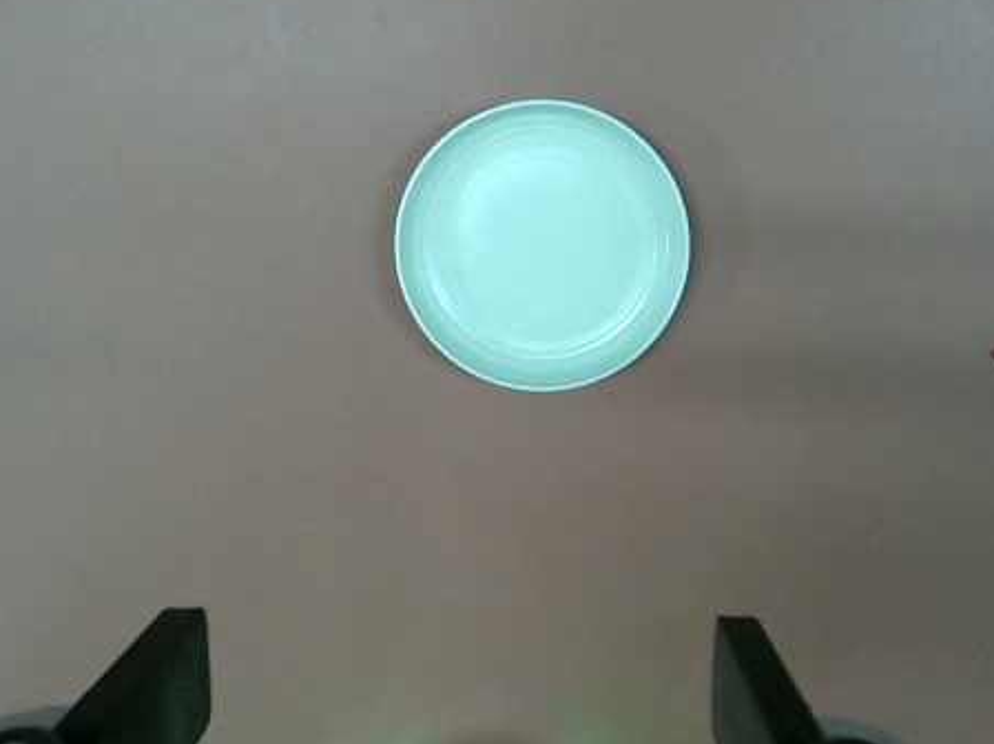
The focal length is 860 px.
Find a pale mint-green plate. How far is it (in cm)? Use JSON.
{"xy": [543, 218], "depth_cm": 59.7}
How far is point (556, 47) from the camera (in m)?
0.57
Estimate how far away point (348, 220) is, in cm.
60.7
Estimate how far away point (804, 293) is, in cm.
60.7
